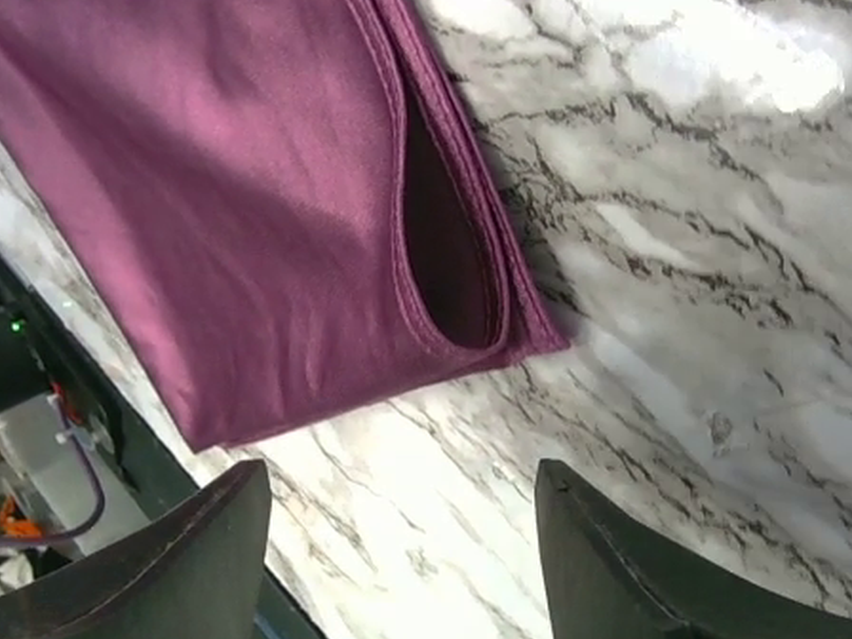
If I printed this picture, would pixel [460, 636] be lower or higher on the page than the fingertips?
lower
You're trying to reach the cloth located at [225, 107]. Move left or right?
left
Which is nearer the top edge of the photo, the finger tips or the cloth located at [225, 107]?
the cloth located at [225, 107]
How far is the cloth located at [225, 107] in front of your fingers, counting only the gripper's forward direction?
about 10.3 centimeters
